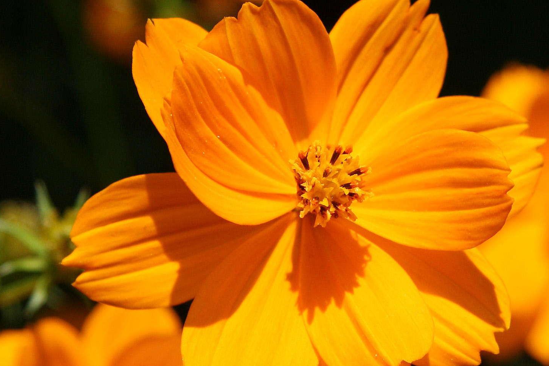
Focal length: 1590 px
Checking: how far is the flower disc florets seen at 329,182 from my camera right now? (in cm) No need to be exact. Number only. 20
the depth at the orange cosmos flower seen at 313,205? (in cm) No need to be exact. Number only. 20
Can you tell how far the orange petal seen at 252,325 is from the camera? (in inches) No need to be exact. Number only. 7
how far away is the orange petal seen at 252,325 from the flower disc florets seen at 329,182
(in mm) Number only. 21
